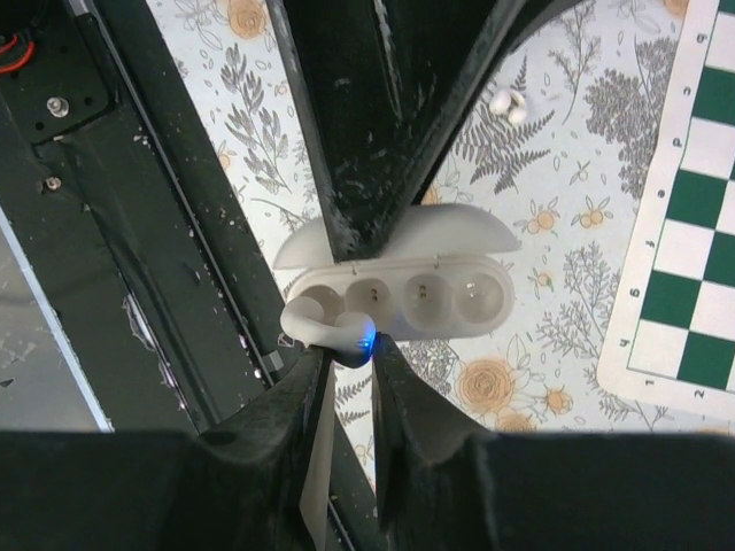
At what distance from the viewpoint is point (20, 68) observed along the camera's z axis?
1.138 feet

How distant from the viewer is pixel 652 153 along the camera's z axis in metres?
0.358

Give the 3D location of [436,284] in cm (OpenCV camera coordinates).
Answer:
(1.9, 0.2, 14.1)

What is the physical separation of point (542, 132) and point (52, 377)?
40.3cm

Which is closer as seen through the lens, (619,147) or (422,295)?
(422,295)

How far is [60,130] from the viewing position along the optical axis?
1.147ft

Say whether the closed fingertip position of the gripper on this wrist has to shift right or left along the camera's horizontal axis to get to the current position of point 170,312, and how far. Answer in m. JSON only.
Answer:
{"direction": "left", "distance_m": 0.141}

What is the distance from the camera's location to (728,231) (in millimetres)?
361

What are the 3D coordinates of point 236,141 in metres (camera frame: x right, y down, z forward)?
(-0.095, -0.097, 0.358)

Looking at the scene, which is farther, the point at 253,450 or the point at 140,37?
the point at 140,37

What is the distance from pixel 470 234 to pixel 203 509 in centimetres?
10.2

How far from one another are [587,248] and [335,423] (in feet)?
0.734

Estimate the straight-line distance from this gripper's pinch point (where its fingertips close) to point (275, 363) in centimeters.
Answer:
23.8

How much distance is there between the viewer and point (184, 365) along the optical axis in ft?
1.193

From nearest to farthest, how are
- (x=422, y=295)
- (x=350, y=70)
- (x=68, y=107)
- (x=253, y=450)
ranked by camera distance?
(x=253, y=450) < (x=350, y=70) < (x=422, y=295) < (x=68, y=107)

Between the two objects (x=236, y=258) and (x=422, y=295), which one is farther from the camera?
(x=236, y=258)

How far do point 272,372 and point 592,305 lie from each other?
241 millimetres

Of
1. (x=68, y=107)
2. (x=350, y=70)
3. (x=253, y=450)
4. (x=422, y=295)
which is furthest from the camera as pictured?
(x=68, y=107)

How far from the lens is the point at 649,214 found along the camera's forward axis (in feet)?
1.182

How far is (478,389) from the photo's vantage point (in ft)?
1.203

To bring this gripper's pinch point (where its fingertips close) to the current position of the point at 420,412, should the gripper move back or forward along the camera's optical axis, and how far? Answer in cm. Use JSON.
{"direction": "back", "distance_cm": 6.5}

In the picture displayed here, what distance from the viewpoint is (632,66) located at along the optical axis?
14.01 inches

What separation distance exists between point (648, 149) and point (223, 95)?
307 mm

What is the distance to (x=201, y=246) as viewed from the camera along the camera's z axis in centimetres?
36.3

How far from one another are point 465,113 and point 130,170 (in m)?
0.306

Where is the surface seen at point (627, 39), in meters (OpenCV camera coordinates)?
(0.184, -0.167, 0.355)

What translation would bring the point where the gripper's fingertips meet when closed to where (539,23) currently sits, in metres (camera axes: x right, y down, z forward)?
(0.056, -0.096, 0.002)
